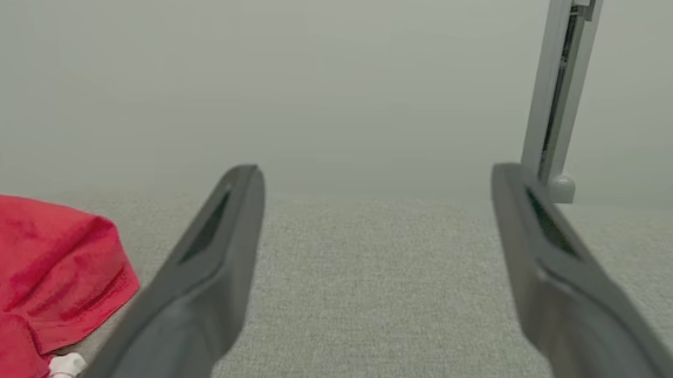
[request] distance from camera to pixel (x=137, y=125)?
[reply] 81.5 centimeters
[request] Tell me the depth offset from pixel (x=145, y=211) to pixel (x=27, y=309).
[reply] -15.9 centimeters
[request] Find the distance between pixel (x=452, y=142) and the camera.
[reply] 79.9 centimeters
